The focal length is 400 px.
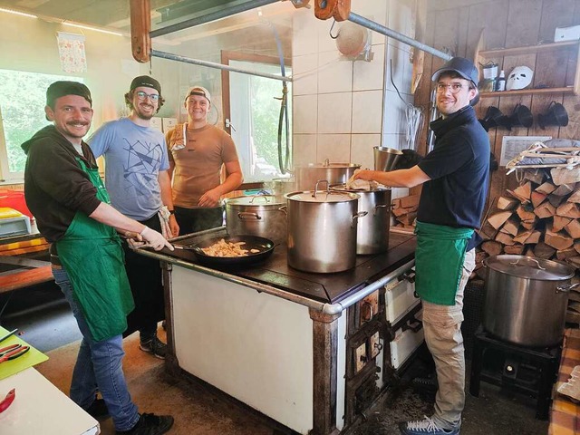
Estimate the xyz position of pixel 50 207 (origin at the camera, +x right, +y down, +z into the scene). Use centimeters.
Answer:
(-99, -4, 165)

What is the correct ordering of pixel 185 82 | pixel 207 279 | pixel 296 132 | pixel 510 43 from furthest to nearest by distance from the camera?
pixel 185 82 → pixel 296 132 → pixel 510 43 → pixel 207 279

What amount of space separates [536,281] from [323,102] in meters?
1.95

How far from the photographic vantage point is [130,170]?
237 centimetres

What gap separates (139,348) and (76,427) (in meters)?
2.12

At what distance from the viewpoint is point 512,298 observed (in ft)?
7.25

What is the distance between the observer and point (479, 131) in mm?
1810

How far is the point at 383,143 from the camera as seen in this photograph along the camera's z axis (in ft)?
9.65

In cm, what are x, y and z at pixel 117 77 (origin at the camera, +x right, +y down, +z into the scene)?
(-220, -179, 512)

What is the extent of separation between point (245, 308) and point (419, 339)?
1199 millimetres

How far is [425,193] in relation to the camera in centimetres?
195

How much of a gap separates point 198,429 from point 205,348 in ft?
1.30

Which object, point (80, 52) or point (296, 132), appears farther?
point (80, 52)

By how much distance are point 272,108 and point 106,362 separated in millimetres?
4102

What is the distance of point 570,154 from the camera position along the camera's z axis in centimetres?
246

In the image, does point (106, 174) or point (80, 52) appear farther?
point (80, 52)

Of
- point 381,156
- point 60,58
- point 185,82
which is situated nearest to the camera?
point 381,156

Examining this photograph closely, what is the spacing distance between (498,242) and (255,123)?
3.39m

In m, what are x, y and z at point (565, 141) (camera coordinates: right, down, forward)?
(1.79, -0.49, 2.60)

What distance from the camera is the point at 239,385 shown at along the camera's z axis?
2021 mm

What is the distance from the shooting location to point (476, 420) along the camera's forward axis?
214 cm

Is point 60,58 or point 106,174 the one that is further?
point 60,58

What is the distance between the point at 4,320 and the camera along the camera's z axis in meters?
3.39
